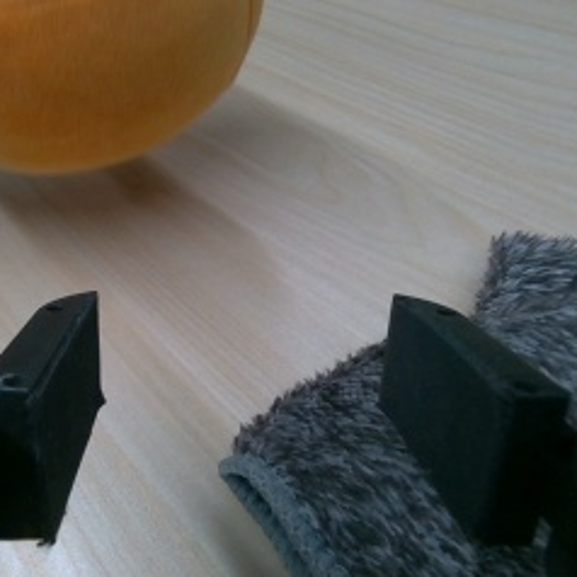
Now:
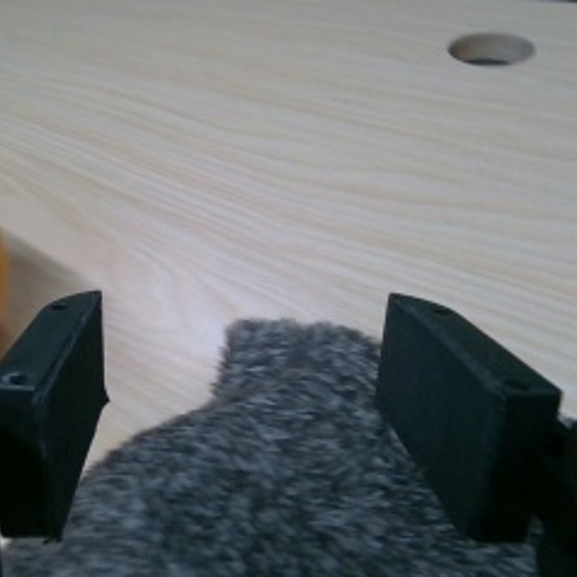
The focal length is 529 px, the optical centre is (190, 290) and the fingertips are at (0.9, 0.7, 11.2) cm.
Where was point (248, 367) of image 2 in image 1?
[524, 283]
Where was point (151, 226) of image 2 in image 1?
[365, 132]
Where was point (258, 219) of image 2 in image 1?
[497, 137]
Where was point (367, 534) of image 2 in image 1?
out of view
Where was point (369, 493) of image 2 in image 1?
out of view
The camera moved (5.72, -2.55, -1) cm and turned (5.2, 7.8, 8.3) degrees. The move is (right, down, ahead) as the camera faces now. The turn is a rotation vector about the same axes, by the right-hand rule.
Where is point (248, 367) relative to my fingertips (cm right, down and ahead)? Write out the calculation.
Match in image 1: (524, 283)
Lens distortion: small
Without the rotation = (524, 283) rotated by (-5.2, -7.8, -8.3) degrees = (430, 290)
Disparity in x = 430 - 248 = 182 px
Pixels from centre = 430 - 190 = 240 px
Depth = (focal length · move right - pixels from centre · move ahead) / disparity = (529 · 5.72 - 240 · (-1)) / 182 = (3025.88 - (-240)) / 182 = 3265.88 / 182 = 17.9 cm
Right of the camera = (x - centre x) · depth / focal length = (248 - 190) · 17.9 / 529 = 2.0 cm
Down from the camera = (y - centre y) · depth / focal length = (367 - 290) · 17.9 / 529 = 2.6 cm
From the fingertips = (right, down, depth) - fingertips = (2.0, 2.6, 17.9) - (0.9, 0.7, 11.2) = (1.1, 1.9, 6.7) cm
Between the fingers? no
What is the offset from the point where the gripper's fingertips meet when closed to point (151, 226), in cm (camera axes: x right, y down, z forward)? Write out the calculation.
Match in image 1: (365, 132)
Lens distortion: small
Without the rotation = (365, 132) rotated by (-5.2, -7.8, -8.3) degrees = (266, 170)
Disparity in x = 266 - 151 = 115 px
Pixels from centre = 266 - 190 = 76 px
Depth = (focal length · move right - pixels from centre · move ahead) / disparity = (529 · 5.72 - 76 · (-1)) / 115 = (3025.88 - (-76)) / 115 = 3101.88 / 115 = 27.0 cm
Right of the camera = (x - centre x) · depth / focal length = (151 - 190) · 27.0 / 529 = -2.0 cm
Down from the camera = (y - centre y) · depth / focal length = (226 - 290) · 27.0 / 529 = -3.3 cm
From the fingertips = (right, down, depth) - fingertips = (-2.0, -3.3, 27.0) - (0.9, 0.7, 11.2) = (-2.9, -4.0, 15.8) cm
Between the fingers? no
